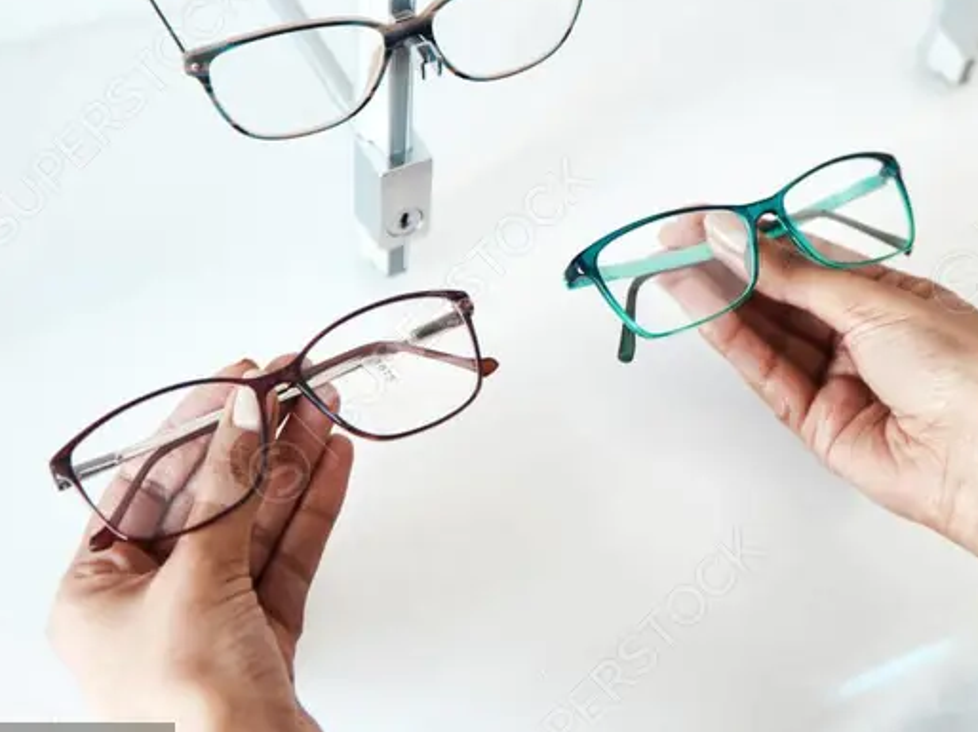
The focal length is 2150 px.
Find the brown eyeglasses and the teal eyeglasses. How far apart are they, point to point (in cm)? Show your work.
Brown eyeglasses: pixel (328, 373), depth ≈ 69.3 cm
Teal eyeglasses: pixel (708, 284), depth ≈ 73.6 cm
Gap across the image ≈ 12.9 cm
Depth gap = 73.6 − 69.3 = 4.3 cm
Total distance = √(gap across the image² + depth gap²) = √(12.9² + 4.3²) = 13.6 cm
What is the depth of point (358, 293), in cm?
75.6
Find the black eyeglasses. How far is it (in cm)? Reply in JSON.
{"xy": [364, 48], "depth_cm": 68.8}
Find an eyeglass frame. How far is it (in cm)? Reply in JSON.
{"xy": [385, 29], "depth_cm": 62.4}
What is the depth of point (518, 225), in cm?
78.0
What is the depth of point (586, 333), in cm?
75.3
